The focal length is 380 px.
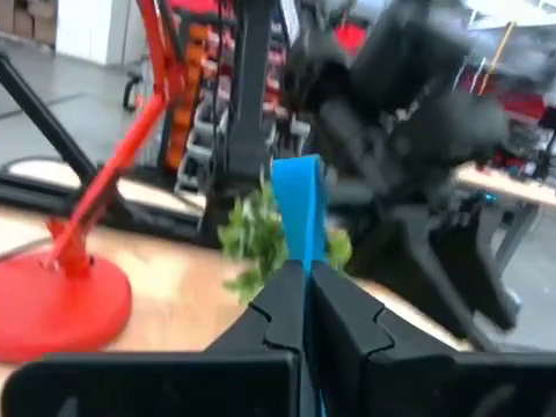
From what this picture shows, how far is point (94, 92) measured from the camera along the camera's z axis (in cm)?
448.9

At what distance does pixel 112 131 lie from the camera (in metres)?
3.419

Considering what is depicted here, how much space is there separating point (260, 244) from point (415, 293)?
189mm

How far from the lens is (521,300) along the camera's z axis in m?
2.709

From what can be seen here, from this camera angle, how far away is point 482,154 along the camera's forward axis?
0.233 meters

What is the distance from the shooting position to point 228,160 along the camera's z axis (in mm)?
495

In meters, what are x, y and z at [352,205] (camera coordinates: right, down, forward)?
(0.044, -0.002, 0.226)

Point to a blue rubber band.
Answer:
(298, 209)

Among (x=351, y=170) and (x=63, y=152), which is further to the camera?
(x=63, y=152)

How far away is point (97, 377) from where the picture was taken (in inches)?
1.35

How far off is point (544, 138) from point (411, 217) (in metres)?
4.547

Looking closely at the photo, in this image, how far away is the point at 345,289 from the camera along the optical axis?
8.5 centimetres

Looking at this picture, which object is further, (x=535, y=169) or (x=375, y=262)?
(x=535, y=169)

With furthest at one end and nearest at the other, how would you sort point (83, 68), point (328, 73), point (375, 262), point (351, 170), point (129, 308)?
point (83, 68) → point (129, 308) → point (328, 73) → point (351, 170) → point (375, 262)

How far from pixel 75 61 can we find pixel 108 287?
5975 millimetres

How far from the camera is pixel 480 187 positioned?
7.387 feet

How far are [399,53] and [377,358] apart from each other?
0.244m

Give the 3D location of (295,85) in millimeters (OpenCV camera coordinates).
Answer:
(15, -105, 319)
